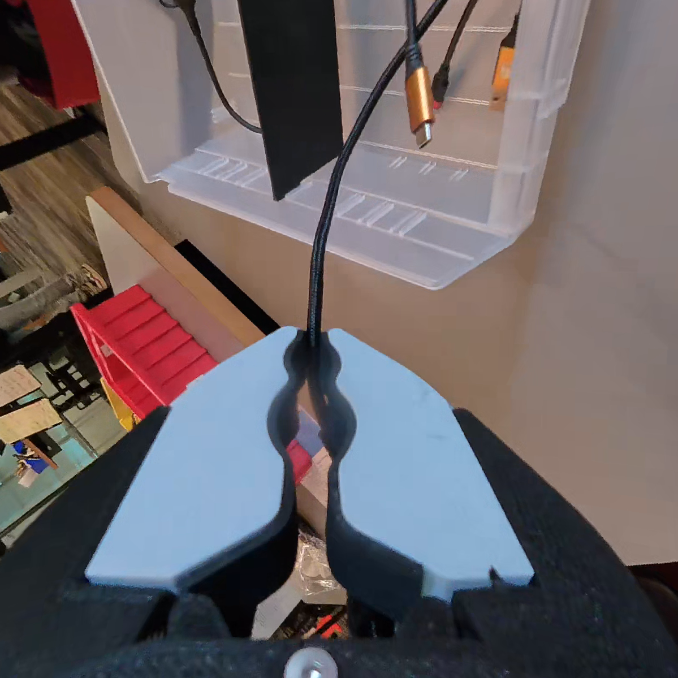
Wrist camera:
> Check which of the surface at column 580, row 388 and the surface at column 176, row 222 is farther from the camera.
the surface at column 176, row 222
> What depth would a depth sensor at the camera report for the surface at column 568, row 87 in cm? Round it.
23 cm
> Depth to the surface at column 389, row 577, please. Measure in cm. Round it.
7 cm
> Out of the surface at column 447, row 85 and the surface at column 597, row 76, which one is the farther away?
the surface at column 447, row 85
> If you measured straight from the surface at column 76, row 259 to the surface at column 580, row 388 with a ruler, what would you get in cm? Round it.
439 cm
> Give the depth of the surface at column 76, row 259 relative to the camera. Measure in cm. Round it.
390 cm
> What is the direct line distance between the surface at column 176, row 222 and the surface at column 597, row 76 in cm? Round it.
52 cm
